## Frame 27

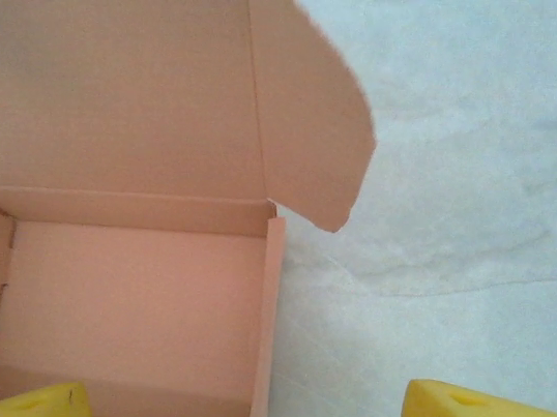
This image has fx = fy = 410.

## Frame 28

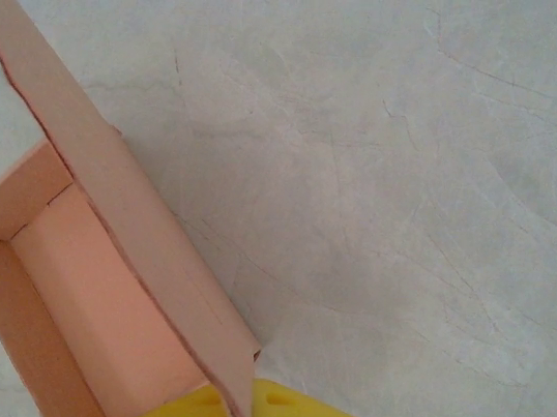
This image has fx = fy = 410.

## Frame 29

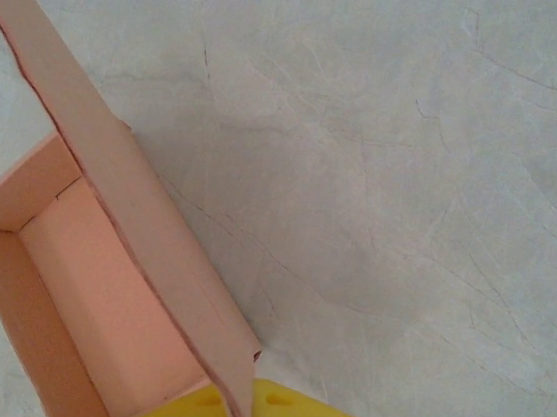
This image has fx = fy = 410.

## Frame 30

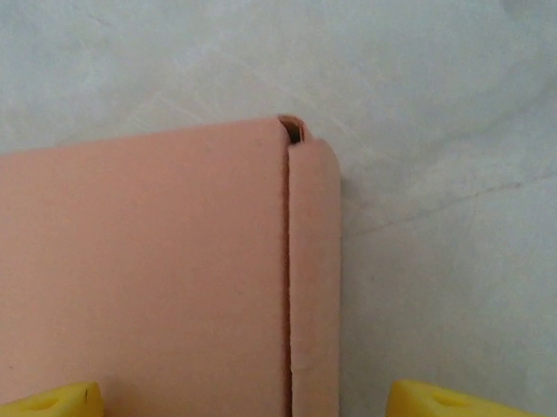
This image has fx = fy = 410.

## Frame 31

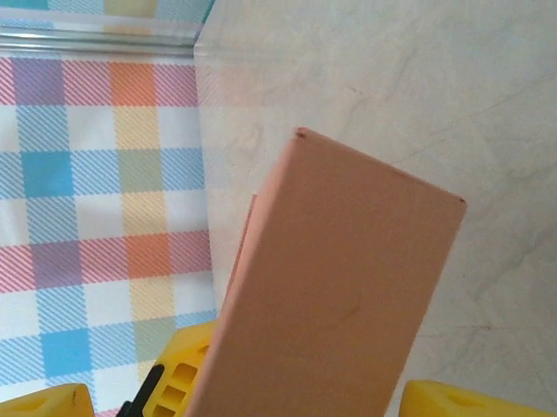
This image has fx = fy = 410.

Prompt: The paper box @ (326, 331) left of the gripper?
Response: Nope.

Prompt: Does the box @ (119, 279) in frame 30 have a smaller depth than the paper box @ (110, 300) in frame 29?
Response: Yep.

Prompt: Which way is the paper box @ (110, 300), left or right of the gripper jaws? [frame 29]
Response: Left.

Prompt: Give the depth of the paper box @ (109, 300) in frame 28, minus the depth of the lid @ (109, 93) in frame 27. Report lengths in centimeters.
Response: 12.4 centimeters.

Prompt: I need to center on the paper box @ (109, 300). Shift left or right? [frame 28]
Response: Left.

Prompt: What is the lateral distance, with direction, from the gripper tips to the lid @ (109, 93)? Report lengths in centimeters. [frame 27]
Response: Left: 3.8 centimeters.

